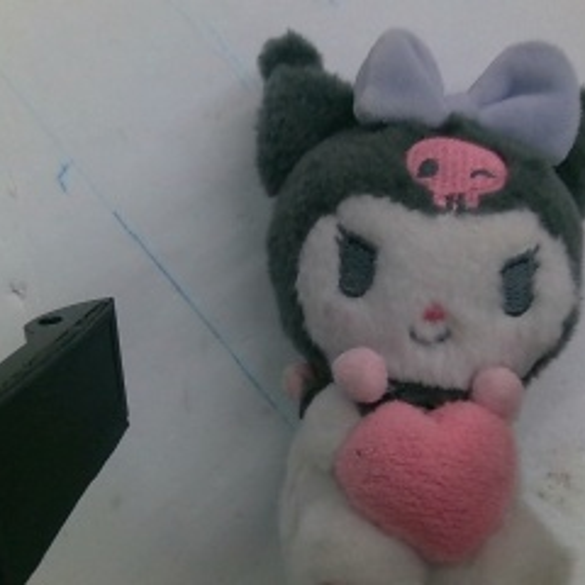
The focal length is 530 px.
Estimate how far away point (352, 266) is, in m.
0.098
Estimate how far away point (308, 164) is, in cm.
10.6
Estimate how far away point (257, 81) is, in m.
0.157
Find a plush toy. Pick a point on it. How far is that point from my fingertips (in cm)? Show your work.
Where the fingertips would meet: pixel (362, 327), depth ≈ 11.4 cm
Plush toy: pixel (437, 186), depth ≈ 9.8 cm
Forward = object depth − fingertip depth = 9.8 − 11.4 = -1.6 cm
Right of the fingertips ≈ 1.3 cm
Down from the fingertips ≈ -2.7 cm
Straight-line distance = √(forward² + right² + down²) = √((-1.6)² + 1.3² + (-2.7)²) = 3.4 cm
